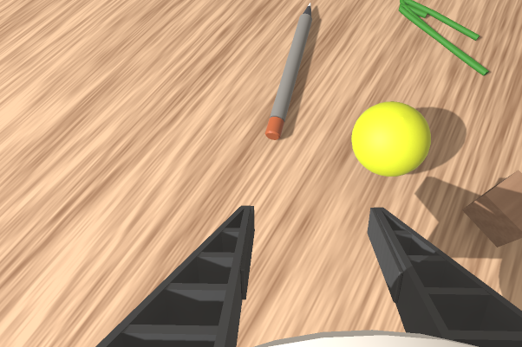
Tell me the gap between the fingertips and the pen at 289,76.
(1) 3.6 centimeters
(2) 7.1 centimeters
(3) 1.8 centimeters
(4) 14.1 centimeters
4
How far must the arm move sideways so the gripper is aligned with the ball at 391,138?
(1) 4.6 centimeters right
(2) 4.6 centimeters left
1
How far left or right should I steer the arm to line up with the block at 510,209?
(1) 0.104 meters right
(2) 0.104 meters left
1
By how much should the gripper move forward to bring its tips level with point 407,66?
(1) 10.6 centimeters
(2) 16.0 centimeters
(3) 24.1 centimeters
2
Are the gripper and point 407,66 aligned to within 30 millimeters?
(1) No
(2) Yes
1
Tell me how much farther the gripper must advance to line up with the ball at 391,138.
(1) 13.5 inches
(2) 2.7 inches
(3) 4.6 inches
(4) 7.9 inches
2
